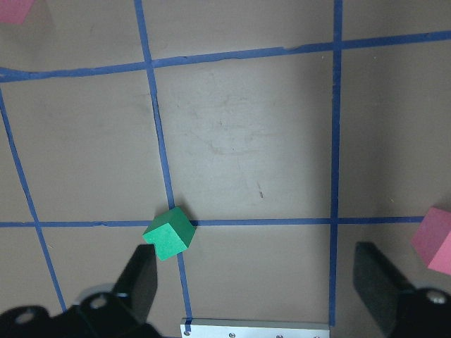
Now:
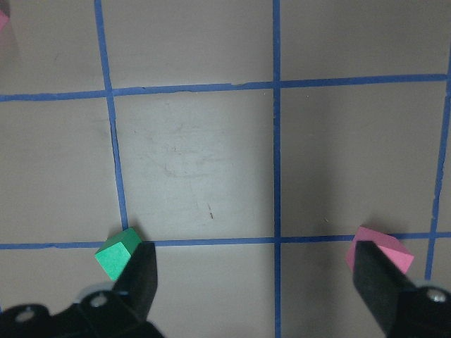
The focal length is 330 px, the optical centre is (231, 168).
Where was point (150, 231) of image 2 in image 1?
[197, 210]
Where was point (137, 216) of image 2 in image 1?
[183, 195]
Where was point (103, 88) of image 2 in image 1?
[142, 59]
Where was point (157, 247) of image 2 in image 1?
[204, 227]
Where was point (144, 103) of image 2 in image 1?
[187, 75]
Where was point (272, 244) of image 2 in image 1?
[328, 225]
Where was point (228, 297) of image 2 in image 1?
[279, 278]
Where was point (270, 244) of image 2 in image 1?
[326, 225]
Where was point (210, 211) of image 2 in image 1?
[260, 190]
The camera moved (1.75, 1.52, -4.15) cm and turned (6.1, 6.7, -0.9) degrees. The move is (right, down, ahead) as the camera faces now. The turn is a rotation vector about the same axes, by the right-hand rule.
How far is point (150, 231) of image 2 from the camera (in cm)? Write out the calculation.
In image 1: (197, 210)
Lens distortion: small
With the camera's turn undone = (197, 210) rotated by (-6.1, -6.7, 0.9) degrees = (155, 247)
Parallax in y = 247 − 231 = 16 px
Pixels from centre = 247 − 168 = 79 px
Depth = (focal length × move down − pixels from centre × move ahead) ÷ parallax = (330 × 1.52 − 79 × (-4.15)) ÷ 16 = (501.6 − (-327.85)) ÷ 16 = 829.45 ÷ 16 = 51.8 cm
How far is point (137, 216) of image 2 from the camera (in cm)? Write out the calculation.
In image 1: (183, 195)
Lens distortion: small
With the camera's turn undone = (183, 195) rotated by (-6.1, -6.7, 0.9) degrees = (141, 231)
Parallax in y = 231 − 216 = 15 px
Pixels from centre = 231 − 168 = 63 px
Depth = (focal length × move down − pixels from centre × move ahead) ÷ parallax = (330 × 1.52 − 63 × (-4.15)) ÷ 15 = (501.6 − (-261.45)) ÷ 15 = 763.05 ÷ 15 = 50.9 cm
